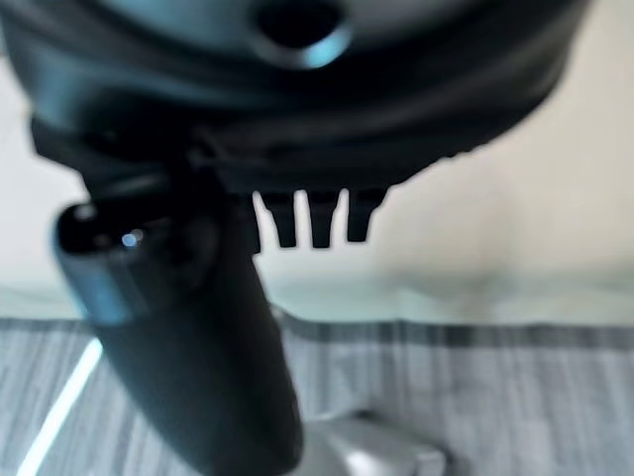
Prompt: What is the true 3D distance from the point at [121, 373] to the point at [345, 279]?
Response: 273 mm

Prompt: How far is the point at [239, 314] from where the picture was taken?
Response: 73 mm

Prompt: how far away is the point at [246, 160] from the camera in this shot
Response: 58 mm

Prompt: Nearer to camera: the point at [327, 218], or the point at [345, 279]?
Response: The point at [327, 218]

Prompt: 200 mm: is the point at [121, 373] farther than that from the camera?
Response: No

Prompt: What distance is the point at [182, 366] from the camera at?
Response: 68 mm

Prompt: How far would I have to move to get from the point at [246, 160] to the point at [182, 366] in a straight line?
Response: 48 mm

